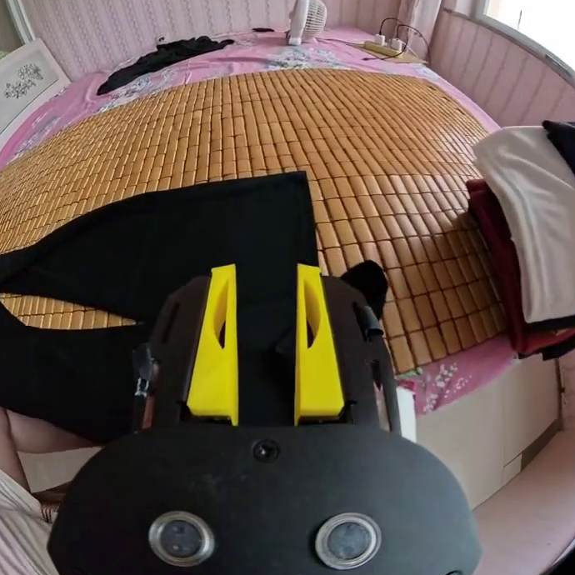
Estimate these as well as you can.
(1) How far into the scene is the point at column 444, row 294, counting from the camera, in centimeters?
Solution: 27.9
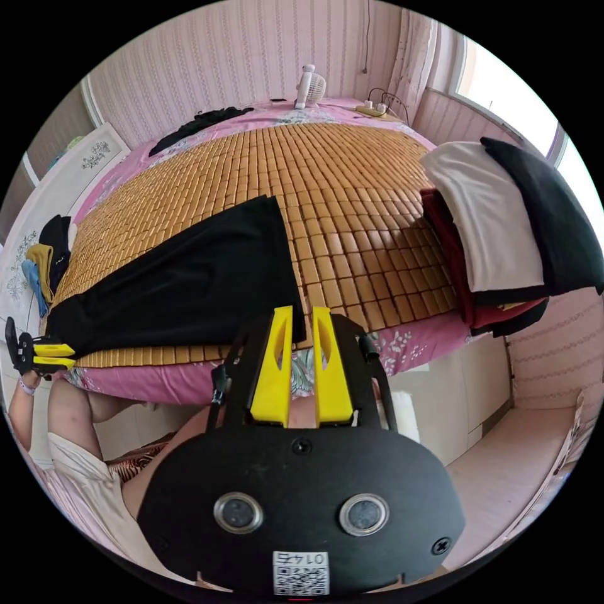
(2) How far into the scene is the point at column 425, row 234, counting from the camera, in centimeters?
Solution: 28.1
